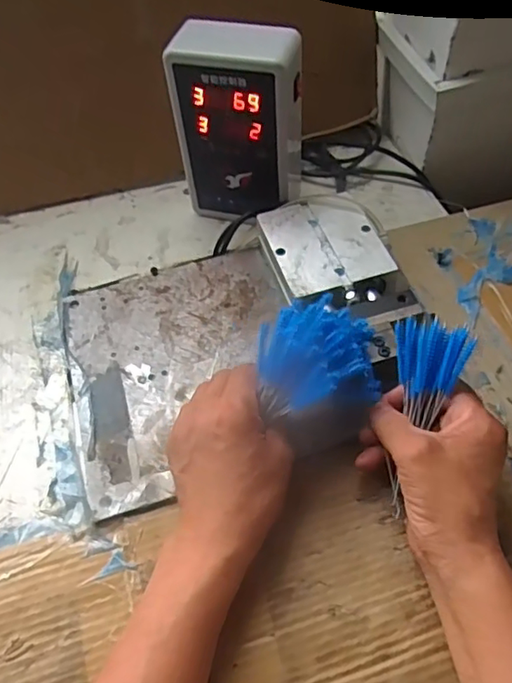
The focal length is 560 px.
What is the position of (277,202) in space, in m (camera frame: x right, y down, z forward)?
(0.021, -0.139, 0.562)

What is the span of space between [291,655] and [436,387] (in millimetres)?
200

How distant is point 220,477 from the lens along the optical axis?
1.195 ft

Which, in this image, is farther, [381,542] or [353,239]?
[353,239]

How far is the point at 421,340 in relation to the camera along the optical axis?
40.1 cm

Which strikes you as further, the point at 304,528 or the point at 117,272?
the point at 117,272

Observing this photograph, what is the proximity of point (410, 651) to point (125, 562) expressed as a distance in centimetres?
20.1

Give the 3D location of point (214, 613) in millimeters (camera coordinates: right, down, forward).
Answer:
(-25, 166, 339)

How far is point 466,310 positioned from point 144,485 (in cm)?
32.1

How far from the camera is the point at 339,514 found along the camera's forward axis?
1.344 feet

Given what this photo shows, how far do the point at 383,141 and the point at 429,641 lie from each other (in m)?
0.54

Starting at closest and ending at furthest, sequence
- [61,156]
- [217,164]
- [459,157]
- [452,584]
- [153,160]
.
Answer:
[452,584], [217,164], [459,157], [61,156], [153,160]

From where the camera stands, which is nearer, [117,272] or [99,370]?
[99,370]

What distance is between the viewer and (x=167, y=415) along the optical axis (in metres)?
0.46

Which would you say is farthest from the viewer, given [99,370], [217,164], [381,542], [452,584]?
[217,164]

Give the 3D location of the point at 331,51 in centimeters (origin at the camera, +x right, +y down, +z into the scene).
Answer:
(8.3, -31.8, 61.6)

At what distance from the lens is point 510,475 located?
0.42 metres

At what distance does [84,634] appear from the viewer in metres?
0.37

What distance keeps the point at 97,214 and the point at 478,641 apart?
540 millimetres

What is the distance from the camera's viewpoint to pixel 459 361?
37.7 cm

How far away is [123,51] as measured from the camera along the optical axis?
26.84 inches

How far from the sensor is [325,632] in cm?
36.5

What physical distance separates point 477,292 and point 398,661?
0.32m
